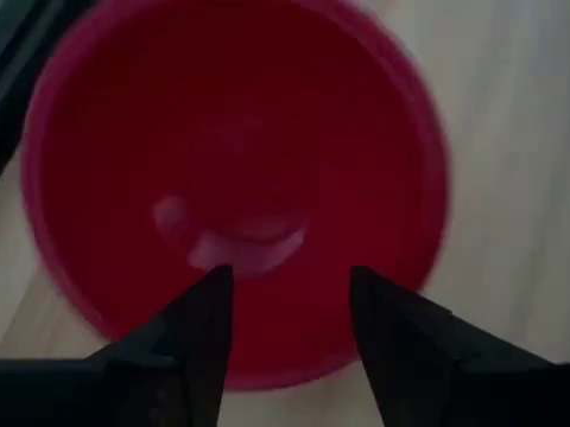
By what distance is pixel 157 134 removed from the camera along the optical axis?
0.125 metres

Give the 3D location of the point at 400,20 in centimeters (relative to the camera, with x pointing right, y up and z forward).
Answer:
(5.2, 8.7, 17.6)

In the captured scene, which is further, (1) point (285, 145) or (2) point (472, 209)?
(2) point (472, 209)

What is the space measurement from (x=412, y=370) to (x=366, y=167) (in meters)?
0.066

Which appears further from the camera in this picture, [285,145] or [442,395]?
[285,145]

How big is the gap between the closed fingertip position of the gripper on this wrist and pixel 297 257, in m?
0.023

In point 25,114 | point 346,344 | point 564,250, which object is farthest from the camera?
point 25,114

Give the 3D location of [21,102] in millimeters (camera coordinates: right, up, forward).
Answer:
(-120, 51, 169)

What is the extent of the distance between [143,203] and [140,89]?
1.47 inches

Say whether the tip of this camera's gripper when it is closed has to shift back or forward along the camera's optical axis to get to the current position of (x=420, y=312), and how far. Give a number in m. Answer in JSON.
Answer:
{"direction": "back", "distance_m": 0.033}

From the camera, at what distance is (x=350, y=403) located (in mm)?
138

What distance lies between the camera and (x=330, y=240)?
129mm

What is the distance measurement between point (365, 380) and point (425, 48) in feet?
0.462

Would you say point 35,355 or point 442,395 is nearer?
point 442,395

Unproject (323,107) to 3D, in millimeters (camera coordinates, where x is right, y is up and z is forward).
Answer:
(12, 33, 122)

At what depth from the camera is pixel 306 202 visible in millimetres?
133

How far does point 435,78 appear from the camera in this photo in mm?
168

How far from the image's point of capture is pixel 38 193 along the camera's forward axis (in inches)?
4.12

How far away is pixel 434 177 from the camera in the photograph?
0.113 metres

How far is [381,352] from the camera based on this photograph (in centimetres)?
8.6

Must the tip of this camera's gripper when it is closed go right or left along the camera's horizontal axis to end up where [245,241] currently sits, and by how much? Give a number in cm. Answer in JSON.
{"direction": "left", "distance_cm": 1.8}

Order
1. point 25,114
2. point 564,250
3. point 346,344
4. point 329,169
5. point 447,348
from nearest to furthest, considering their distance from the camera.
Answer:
1. point 447,348
2. point 346,344
3. point 329,169
4. point 564,250
5. point 25,114

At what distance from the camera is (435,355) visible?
0.216 ft

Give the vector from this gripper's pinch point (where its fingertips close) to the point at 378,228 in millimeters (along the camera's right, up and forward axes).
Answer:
(24, 16, 9)

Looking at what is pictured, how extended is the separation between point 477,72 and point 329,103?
0.289 feet

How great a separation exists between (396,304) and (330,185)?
5.7 centimetres
